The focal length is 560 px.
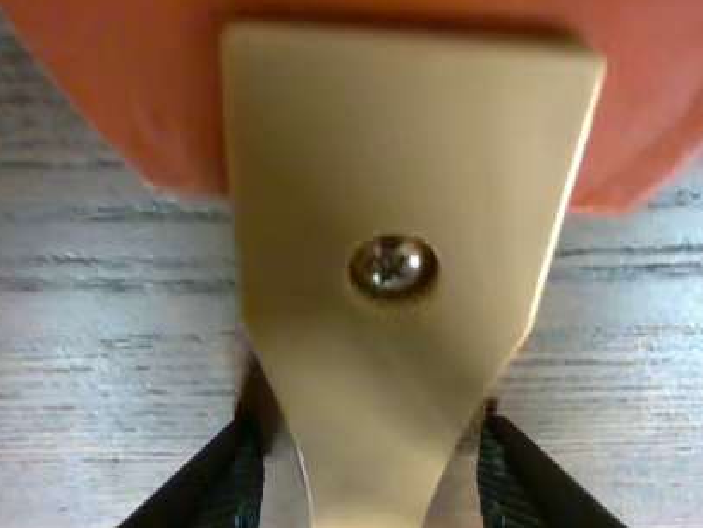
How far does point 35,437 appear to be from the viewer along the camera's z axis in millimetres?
99

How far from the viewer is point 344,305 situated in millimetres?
64

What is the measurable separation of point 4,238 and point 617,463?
108 millimetres

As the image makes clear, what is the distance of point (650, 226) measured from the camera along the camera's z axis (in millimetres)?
75

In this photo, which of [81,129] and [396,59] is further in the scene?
[81,129]

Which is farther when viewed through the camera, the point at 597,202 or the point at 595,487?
the point at 595,487

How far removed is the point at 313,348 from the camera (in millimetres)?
68

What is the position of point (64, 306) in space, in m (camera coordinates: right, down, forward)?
(-0.042, 0.006, 0.084)

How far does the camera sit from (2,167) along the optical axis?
72mm

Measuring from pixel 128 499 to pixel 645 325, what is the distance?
97 millimetres

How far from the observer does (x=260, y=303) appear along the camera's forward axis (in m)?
0.064

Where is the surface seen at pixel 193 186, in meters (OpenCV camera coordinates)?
(-0.017, -0.008, 0.060)

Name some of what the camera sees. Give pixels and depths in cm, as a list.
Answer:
- orange-bladed scraper [399,196]: 5.6 cm

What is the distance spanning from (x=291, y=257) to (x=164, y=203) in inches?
0.95

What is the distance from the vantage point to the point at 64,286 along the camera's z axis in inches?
3.21

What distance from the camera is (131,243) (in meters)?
0.078

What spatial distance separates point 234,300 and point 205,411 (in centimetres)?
2.4
